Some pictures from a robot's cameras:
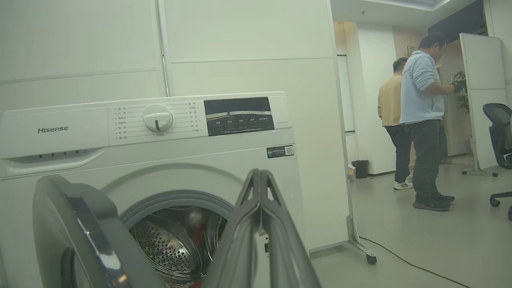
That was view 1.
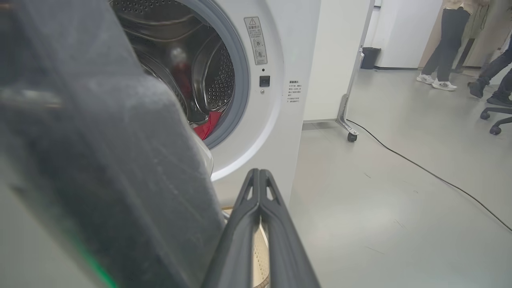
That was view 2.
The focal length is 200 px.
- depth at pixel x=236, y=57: 33.1 centimeters
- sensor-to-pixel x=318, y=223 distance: 72.3 centimeters
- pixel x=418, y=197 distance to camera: 88.2 centimeters
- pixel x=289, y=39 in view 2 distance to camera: 32.1 centimeters
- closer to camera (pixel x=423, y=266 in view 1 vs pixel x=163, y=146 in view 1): pixel x=163, y=146 in view 1
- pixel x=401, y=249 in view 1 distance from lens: 114.1 centimeters
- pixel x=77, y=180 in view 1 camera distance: 30.5 centimeters
